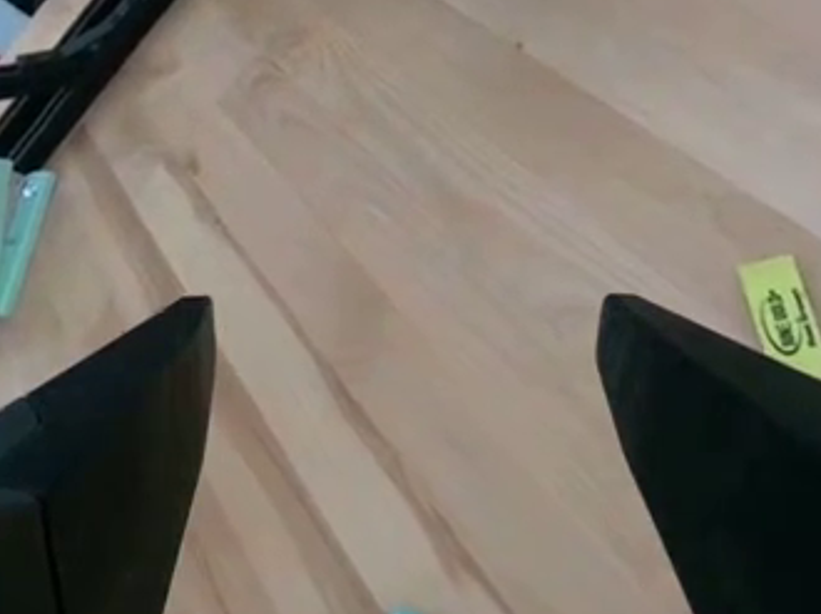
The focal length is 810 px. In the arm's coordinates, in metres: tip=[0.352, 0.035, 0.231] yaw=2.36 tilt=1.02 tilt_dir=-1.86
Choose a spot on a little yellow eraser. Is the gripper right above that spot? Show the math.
Little yellow eraser: at (774, 284)
Going straight down, the gripper lands at: (783, 503)
Gap right in the picture ≈ 0.017 m
Gap up in the picture ≈ 0.076 m
Picture right, in the arm's axes = (cos(yaw), sin(yaw)) = (cos(2.36), sin(2.36)) = (-0.710, 0.704)
Picture up, in the arm's axes = (-sin(yaw), cos(yaw)) = (-0.704, -0.710)
Move = gap right · picture right + gap up · picture up = 0.017 · (-0.710, 0.704) + 0.076 · (-0.704, -0.710) = (-0.066, -0.042) m
New position = tip + move = (0.352, 0.035) + (-0.066, -0.042) = (0.286, -0.007) m
Length of the move = √((-0.066)² + (-0.042)²) = 0.078 m
Lined up (within 0.02 m)? 0.078 ≥ 0.02, so no
